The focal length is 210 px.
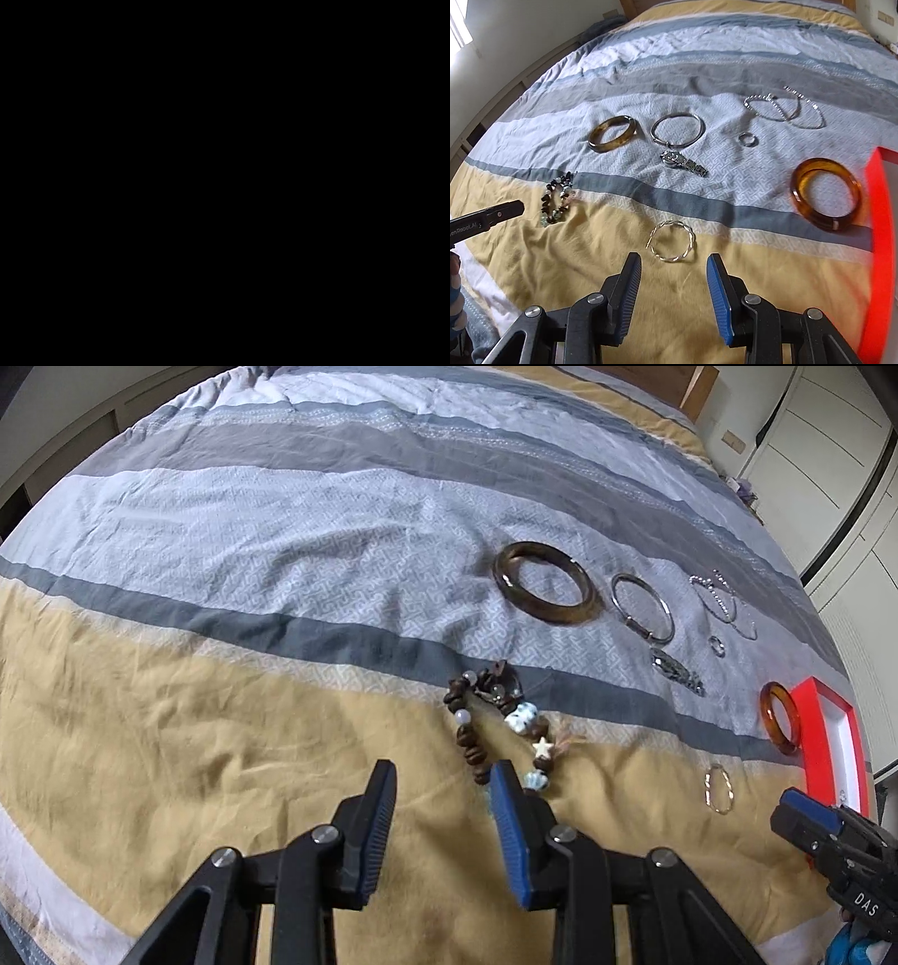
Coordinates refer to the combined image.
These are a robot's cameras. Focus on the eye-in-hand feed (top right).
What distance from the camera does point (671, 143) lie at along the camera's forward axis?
263 mm

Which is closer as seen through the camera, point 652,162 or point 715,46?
point 652,162

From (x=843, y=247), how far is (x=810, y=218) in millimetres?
42

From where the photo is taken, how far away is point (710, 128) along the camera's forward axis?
26.1 centimetres

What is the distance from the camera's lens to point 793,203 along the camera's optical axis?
17.1 centimetres

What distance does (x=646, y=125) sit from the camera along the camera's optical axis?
0.968ft

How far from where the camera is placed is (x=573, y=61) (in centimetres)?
84.6

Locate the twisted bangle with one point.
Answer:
[672,242]

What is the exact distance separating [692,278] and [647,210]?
0.266 ft

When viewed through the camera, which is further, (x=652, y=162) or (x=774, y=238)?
(x=652, y=162)

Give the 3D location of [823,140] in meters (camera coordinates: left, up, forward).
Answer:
(-0.173, 0.053, 0.201)

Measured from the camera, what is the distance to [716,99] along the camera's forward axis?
0.297 meters

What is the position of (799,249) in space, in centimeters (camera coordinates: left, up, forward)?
(-10.2, -5.2, 14.4)

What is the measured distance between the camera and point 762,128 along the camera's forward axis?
23.8 cm

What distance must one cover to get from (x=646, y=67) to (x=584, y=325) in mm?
535

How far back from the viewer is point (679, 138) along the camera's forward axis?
0.265 meters

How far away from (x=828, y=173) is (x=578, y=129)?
0.372 m

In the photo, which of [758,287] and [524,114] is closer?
[758,287]

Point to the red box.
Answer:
[879, 245]
